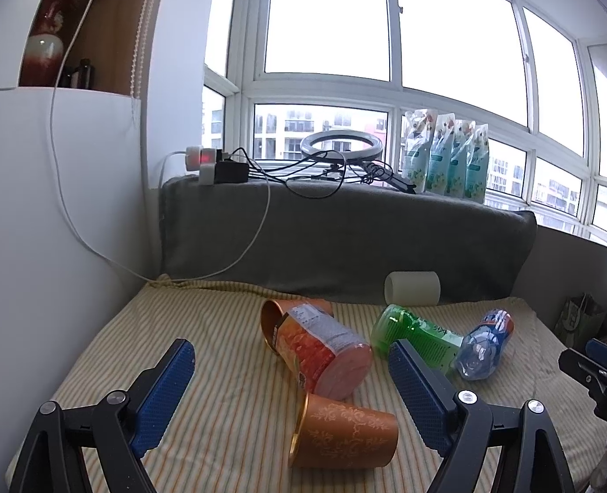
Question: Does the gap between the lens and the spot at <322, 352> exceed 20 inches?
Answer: No

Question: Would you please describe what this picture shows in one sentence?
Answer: Several containers, including copper-coloured cups, a jar and two bottles, lie on a striped sheet in front of a windowsill draped with dark grey fabric, with black and blue gripper fingers in the foreground.

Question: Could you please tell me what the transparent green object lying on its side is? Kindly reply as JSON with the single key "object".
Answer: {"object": "bottle"}

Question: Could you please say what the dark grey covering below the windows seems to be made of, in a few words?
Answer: Some kind of fabric

